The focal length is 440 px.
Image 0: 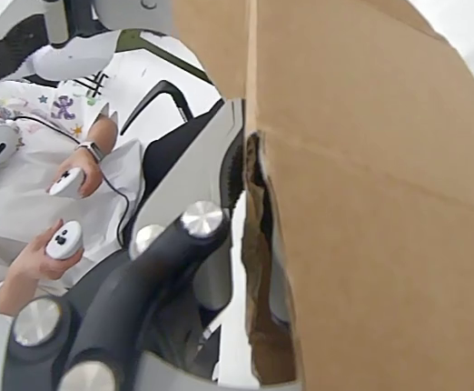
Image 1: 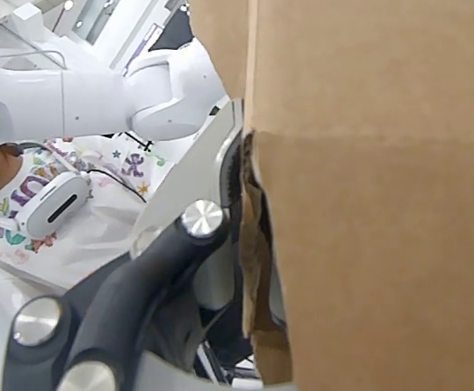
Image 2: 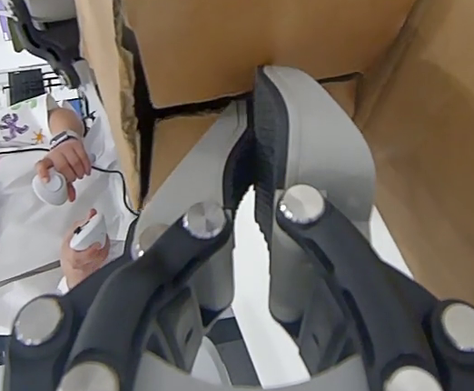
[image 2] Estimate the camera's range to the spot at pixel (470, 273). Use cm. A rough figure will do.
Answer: 11 cm
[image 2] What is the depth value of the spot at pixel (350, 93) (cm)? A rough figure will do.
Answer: 13 cm
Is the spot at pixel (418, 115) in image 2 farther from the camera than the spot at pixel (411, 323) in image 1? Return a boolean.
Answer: true
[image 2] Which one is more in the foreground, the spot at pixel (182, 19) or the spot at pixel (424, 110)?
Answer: the spot at pixel (182, 19)
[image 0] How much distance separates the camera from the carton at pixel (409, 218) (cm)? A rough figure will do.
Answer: 8 cm
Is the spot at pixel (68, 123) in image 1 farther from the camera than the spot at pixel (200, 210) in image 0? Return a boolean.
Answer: true
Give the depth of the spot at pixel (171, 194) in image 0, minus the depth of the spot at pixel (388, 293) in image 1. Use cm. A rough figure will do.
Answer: 4 cm
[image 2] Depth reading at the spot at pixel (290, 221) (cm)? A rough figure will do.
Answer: 8 cm
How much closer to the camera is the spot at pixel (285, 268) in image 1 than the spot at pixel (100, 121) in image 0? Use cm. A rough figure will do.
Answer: 95 cm
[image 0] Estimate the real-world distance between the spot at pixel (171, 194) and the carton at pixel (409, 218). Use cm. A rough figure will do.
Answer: 5 cm
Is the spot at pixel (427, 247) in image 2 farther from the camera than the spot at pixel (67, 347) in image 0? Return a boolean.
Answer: true
